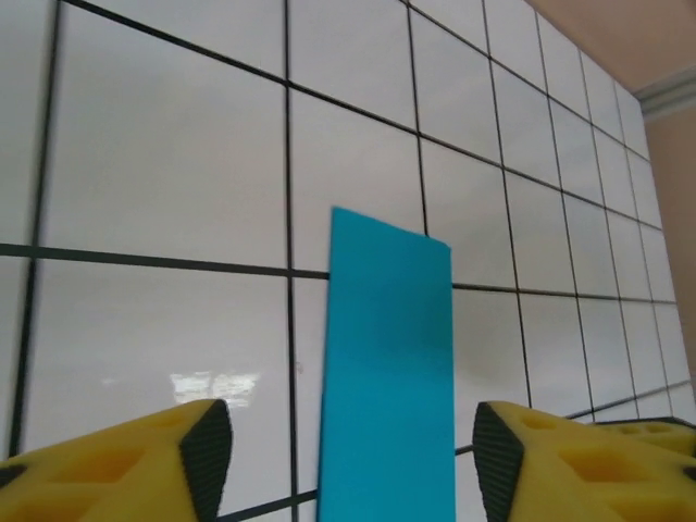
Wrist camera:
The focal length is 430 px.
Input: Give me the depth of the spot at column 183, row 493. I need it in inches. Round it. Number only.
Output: 3
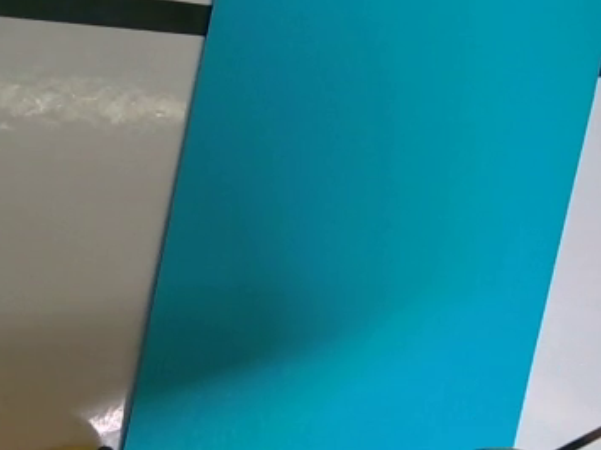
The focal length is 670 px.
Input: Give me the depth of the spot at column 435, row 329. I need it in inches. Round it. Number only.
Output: 5
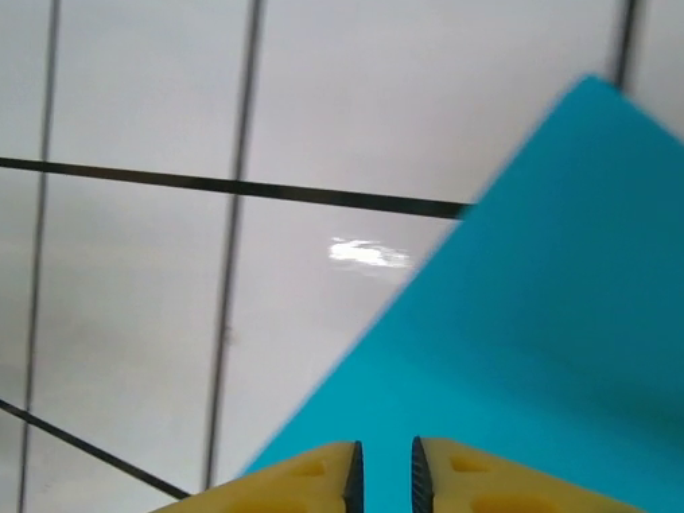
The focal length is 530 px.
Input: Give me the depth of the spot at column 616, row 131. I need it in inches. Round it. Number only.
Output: 4
